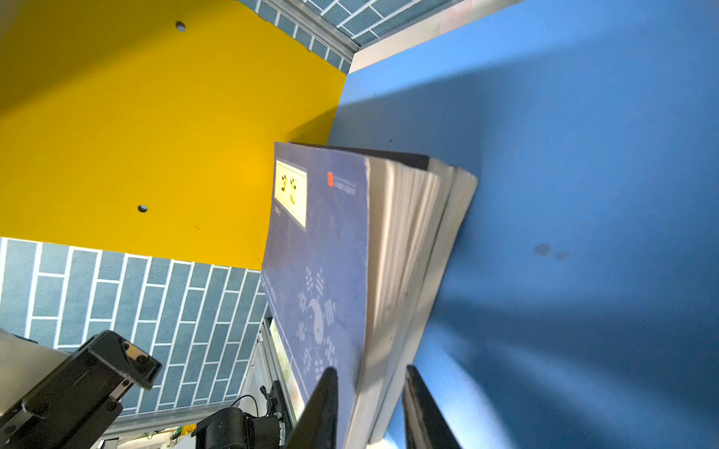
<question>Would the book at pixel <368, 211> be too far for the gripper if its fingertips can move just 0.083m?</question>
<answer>No</answer>
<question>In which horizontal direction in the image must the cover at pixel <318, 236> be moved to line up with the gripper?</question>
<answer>Right</answer>
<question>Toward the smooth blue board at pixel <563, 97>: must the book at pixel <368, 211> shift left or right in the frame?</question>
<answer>Right</answer>
